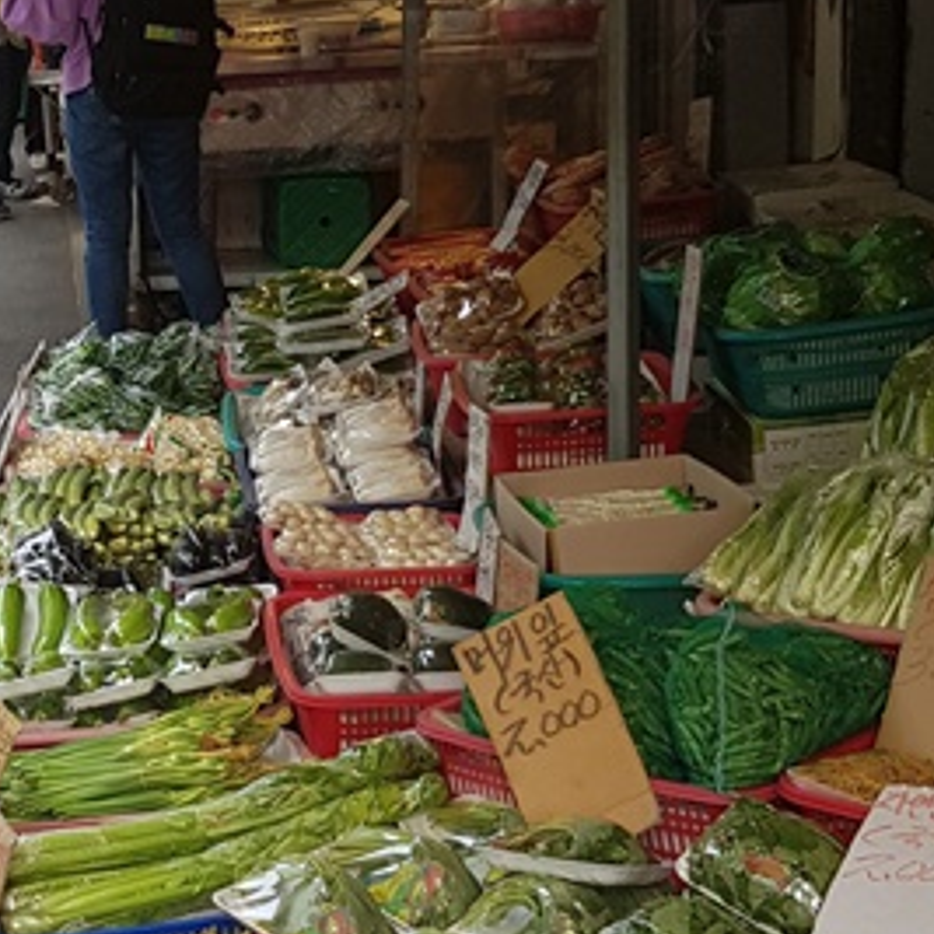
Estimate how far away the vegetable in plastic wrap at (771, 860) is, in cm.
373.2
